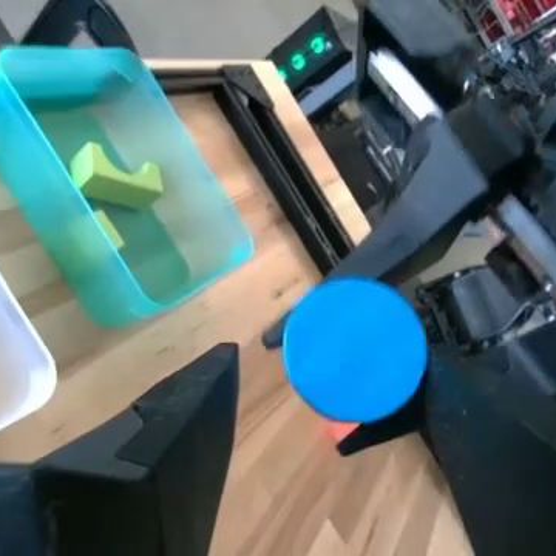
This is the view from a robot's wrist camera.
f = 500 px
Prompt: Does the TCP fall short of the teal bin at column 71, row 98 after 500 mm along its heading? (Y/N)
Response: N

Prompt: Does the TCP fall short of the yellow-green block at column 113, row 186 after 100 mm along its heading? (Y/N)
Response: Y

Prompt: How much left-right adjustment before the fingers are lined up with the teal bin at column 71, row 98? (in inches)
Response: 7.2 to the left

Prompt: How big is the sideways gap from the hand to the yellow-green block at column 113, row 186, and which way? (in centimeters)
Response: 14.5 to the left

